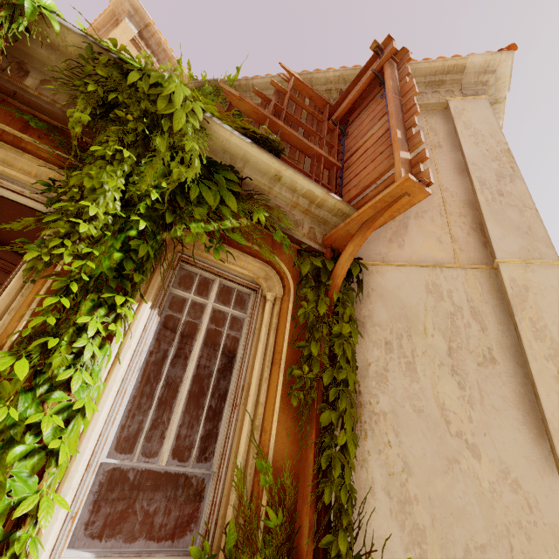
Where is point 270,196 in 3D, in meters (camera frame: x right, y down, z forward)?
(-0.12, -1.07, 3.63)

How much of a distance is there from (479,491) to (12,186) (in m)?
5.09

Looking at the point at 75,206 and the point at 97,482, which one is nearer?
the point at 75,206

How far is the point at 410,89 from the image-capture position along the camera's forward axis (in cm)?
399

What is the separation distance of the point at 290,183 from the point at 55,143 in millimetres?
2435

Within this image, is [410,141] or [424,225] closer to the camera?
[410,141]

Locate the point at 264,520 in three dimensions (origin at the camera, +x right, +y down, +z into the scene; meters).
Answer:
(-0.13, 2.04, 2.38)

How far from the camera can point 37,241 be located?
7.48 ft

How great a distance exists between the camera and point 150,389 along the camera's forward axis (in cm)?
730

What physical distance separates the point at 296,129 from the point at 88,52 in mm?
3064

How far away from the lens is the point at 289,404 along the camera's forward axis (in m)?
2.92

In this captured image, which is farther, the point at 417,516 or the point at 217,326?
the point at 217,326

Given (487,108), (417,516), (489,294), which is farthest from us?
(487,108)

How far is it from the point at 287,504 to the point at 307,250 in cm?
280

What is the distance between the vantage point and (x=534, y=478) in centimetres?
251

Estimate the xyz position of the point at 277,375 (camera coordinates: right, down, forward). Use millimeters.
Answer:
(-23, 1017, 2973)

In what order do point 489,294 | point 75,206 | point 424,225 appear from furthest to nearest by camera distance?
point 424,225 → point 489,294 → point 75,206

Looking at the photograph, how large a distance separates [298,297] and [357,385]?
121 centimetres

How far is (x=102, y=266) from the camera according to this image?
2348 mm

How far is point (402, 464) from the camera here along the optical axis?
8.85 feet

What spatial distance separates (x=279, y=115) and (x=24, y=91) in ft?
10.8

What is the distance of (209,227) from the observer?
122 inches

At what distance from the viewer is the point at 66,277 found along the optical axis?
2285mm
